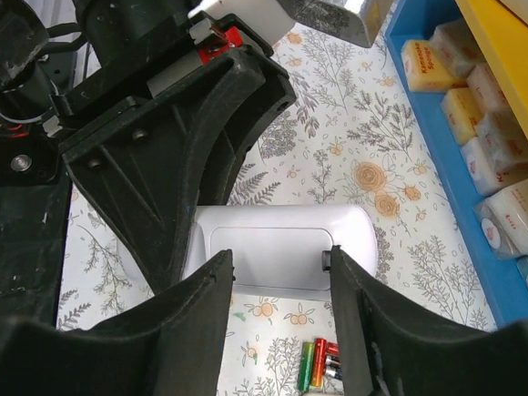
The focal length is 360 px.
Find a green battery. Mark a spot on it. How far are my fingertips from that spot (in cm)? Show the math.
Where the fingertips would meet: pixel (281, 257), depth ≈ 14.9 cm
Green battery: pixel (305, 375), depth ≈ 32.8 cm
Ahead = object depth - fingertip depth = 32.8 - 14.9 = 17.9 cm
Right of the fingertips ≈ 2.1 cm
Down from the fingertips ≈ 13.2 cm
Straight-line distance = √(ahead² + right² + down²) = √(17.9² + 2.1² + 13.2²) = 22.3 cm
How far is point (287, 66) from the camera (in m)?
0.482
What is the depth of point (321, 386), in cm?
33.3
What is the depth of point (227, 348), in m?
0.338
